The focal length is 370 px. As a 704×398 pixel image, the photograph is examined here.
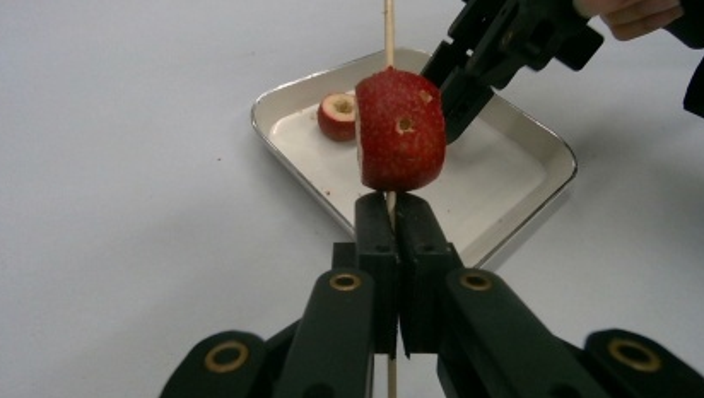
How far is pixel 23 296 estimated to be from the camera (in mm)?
145

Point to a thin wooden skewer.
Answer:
(387, 29)

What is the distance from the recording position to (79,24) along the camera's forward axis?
26.9 cm

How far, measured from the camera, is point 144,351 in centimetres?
13.8

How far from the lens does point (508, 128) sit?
24.5 cm

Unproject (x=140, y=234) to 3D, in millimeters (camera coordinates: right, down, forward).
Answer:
(-97, 16, 168)

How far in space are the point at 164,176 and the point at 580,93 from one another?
313 mm

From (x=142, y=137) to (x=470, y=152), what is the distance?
19.3 centimetres

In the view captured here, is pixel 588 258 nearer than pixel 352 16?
Yes

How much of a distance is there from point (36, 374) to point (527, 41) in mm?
220

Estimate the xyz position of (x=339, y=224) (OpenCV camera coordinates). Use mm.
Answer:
(-7, 13, 186)

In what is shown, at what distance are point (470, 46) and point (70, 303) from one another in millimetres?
235

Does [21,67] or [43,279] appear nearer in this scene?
[43,279]

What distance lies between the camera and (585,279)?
0.608ft

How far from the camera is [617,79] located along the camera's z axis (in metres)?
0.325

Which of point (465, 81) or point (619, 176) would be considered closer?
point (465, 81)

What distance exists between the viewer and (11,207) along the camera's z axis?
6.64 inches

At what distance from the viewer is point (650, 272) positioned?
194 millimetres
